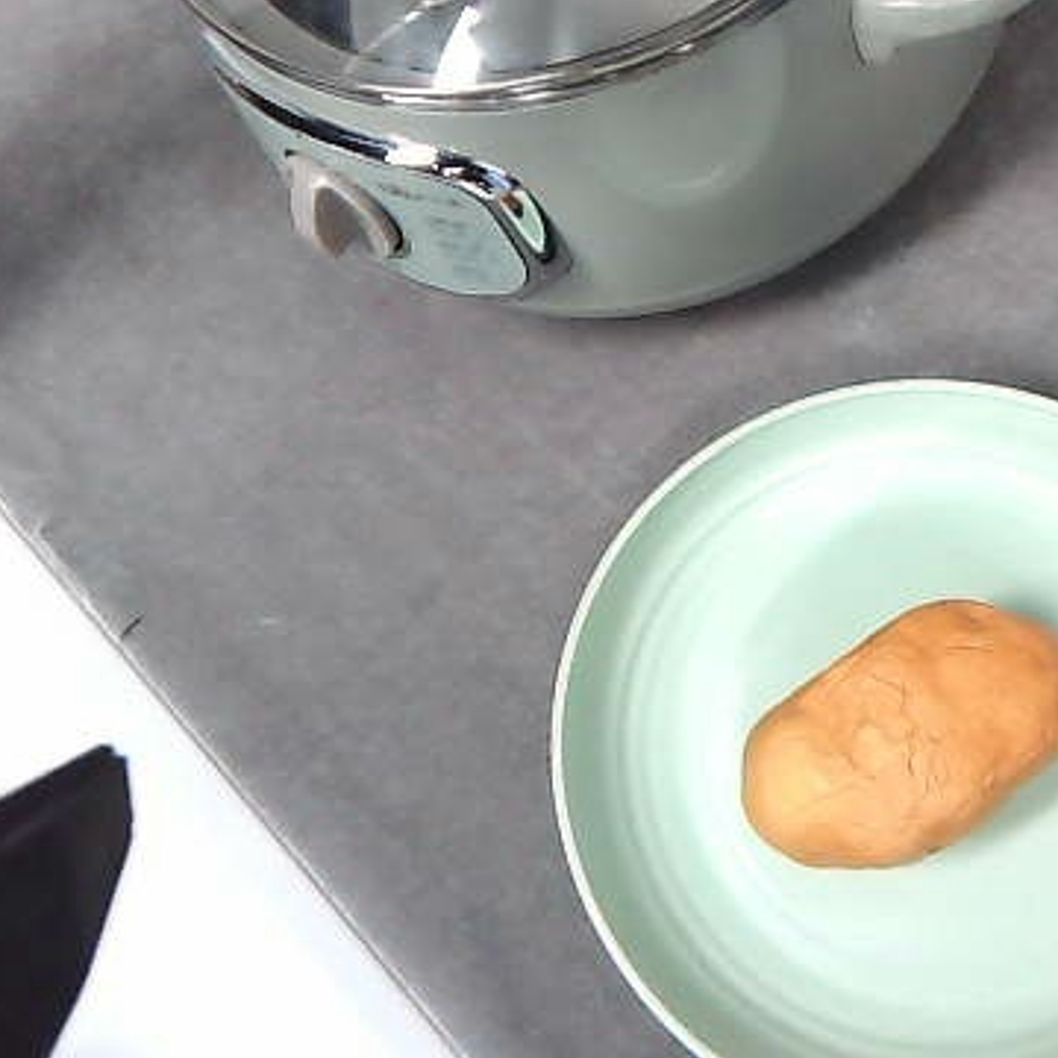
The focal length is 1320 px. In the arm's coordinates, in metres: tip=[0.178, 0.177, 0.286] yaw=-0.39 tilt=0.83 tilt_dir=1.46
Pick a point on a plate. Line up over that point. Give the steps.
Plate: at (742, 941)
Going straight down, the gripper lands at: (900, 968)
Offset right in the image ≈ -0.042 m
Offset up in the image ≈ 0.007 m
Image right, in the arm's axes = (cos(yaw), sin(yaw)) = (cos(-0.39), sin(-0.39)) = (0.925, -0.380)
Image up, in the arm's axes = (-sin(yaw), cos(yaw)) = (0.380, 0.925)
Move = offset right * image right + offset up * image up = -0.042 * (0.925, -0.380) + 0.007 * (0.380, 0.925) = (-0.036, 0.022) m
Target = tip + move = (0.178, 0.177) + (-0.036, 0.022) = (0.142, 0.199) m
Distance to move = sqrt((-0.036)^2 + 0.022^2) = 0.042 m
Lined up before moving (within 0.02 m)? 0.042 >= 0.02, so no
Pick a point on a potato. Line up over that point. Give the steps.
Potato: at (918, 730)
Going straight down, the gripper lands at: (900, 968)
Offset right in the image ≈ 0.014 m
Offset up in the image ≈ 0.051 m
Image right, in the arm's axes = (cos(yaw), sin(yaw)) = (cos(-0.39), sin(-0.39)) = (0.925, -0.380)
Image up, in the arm's axes = (-sin(yaw), cos(yaw)) = (0.380, 0.925)
Move = offset right * image right + offset up * image up = 0.014 * (0.925, -0.380) + 0.051 * (0.380, 0.925) = (0.032, 0.042) m
Target = tip + move = (0.178, 0.177) + (0.032, 0.042) = (0.210, 0.219) m
Distance to move = sqrt(0.032^2 + 0.042^2) = 0.053 m
Lined up before moving (within 0.02 m)? 0.053 >= 0.02, so no
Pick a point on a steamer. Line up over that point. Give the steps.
Steamer: at (683, 148)
Going straight down, the gripper lands at: (900, 968)
Offset right in the image ≈ -0.029 m
Offset up in the image ≈ 0.191 m
Image right, in the arm's axes = (cos(yaw), sin(yaw)) = (cos(-0.39), sin(-0.39)) = (0.925, -0.380)
Image up, in the arm's axes = (-sin(yaw), cos(yaw)) = (0.380, 0.925)
Move = offset right * image right + offset up * image up = -0.029 * (0.925, -0.380) + 0.191 * (0.380, 0.925) = (0.046, 0.188) m
Target = tip + move = (0.178, 0.177) + (0.046, 0.188) = (0.224, 0.365) m
Distance to move = sqrt(0.046^2 + 0.188^2) = 0.194 m
Lined up before moving (within 0.02 m)? 0.194 >= 0.02, so no
